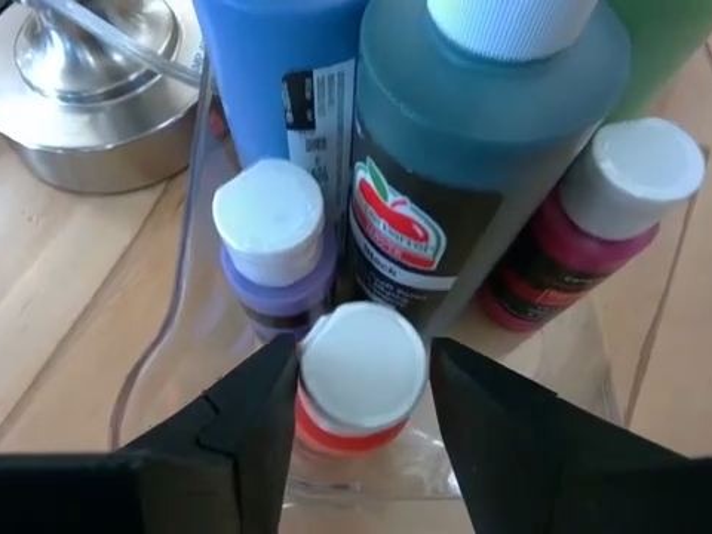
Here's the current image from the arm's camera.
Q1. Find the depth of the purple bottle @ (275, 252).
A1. 0.113 m

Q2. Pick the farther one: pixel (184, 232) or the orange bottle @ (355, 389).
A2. pixel (184, 232)

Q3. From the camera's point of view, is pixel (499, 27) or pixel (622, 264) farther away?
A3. pixel (622, 264)

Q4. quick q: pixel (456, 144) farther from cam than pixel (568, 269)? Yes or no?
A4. no

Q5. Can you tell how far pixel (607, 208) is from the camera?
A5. 0.129 m

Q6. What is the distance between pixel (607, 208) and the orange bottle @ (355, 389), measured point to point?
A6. 0.082 m

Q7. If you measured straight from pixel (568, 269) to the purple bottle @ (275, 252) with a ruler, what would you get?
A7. 0.095 m

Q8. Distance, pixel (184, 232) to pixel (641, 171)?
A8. 0.184 m

